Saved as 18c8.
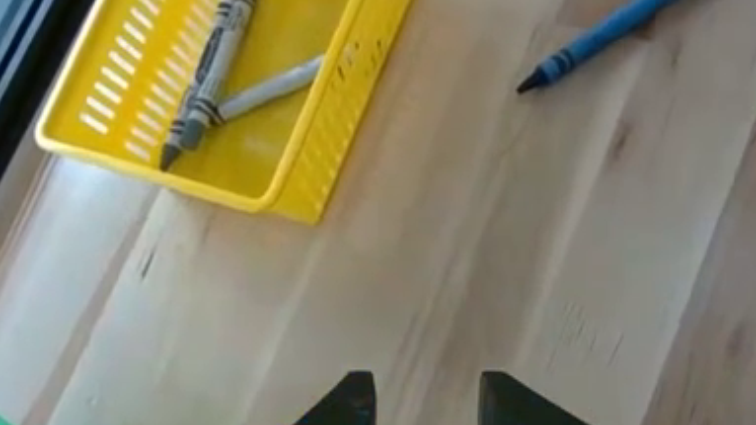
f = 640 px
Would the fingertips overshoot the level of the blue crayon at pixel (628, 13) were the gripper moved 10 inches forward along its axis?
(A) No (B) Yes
B
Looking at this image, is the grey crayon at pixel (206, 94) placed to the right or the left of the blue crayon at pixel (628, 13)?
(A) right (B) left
B
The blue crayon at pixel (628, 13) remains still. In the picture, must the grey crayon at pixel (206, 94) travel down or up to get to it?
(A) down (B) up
B
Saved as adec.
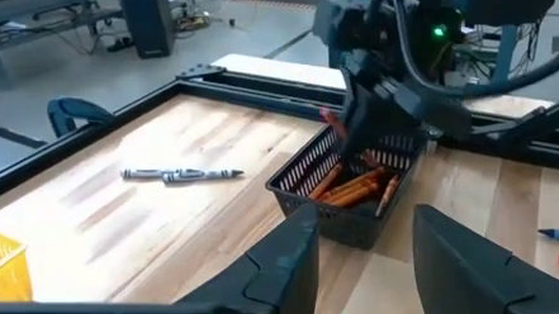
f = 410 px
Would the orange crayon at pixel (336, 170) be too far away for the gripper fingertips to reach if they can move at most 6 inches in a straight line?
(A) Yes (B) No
A
